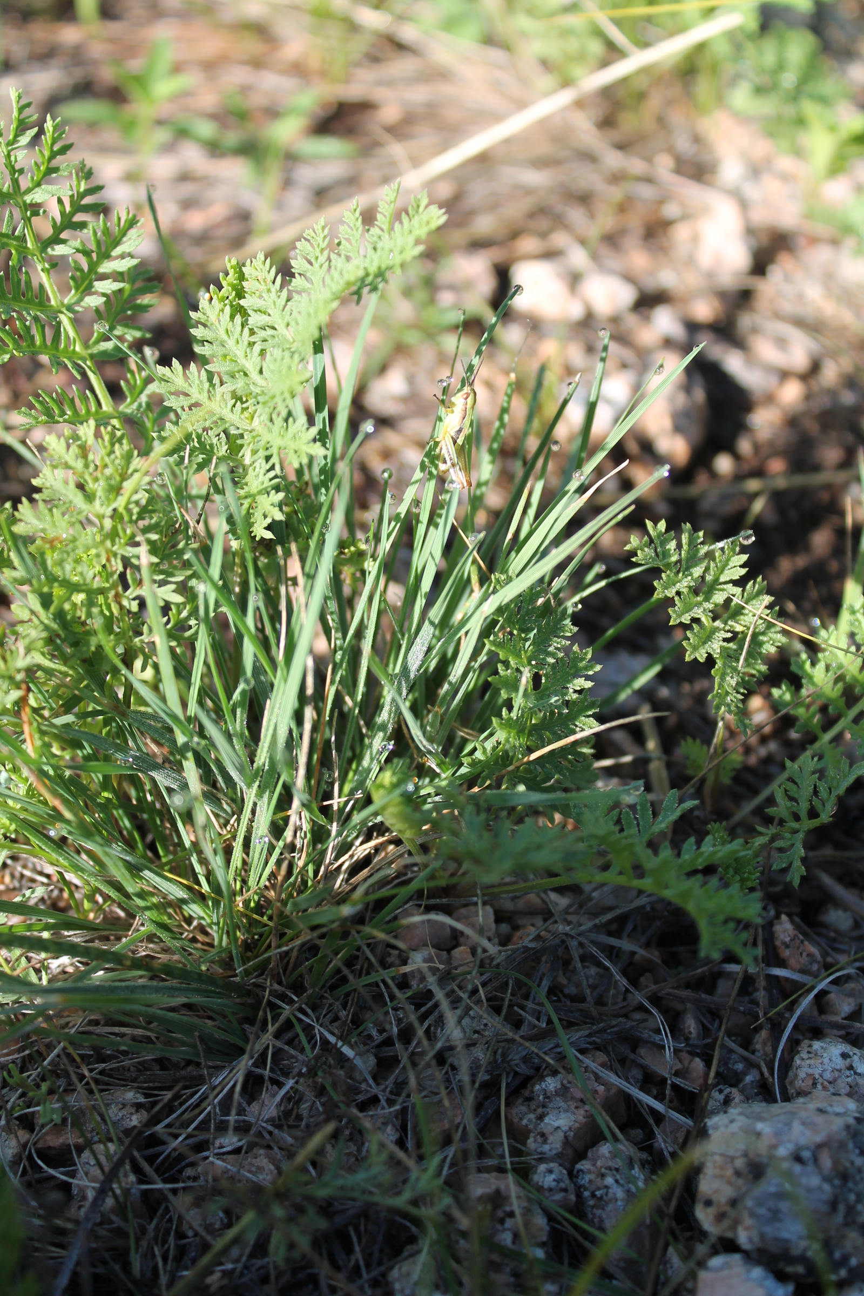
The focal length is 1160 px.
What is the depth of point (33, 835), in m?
0.237
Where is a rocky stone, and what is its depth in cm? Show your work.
Position in the image: (613, 1197)
Edge pixels: (598, 1145), (634, 1274)
Size in pixels = √((634 − 598)² + (1274 − 1145)²) = 134 px
Physical size ≈ 2.6 cm
Depth = focal length × physical size ÷ size in pixels = 1160 × 2.6 ÷ 134 = 22.5 cm
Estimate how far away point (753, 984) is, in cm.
26.9
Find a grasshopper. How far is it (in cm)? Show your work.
Position in the image: (457, 433)
Edge pixels: (451, 487), (464, 362)
Size in pixels = √((464 − 451)² + (487 − 362)²) = 126 px
Physical size ≈ 2.6 cm
Depth = focal length × physical size ÷ size in pixels = 1160 × 2.6 ÷ 126 = 23.9 cm
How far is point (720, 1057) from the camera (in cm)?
25.4
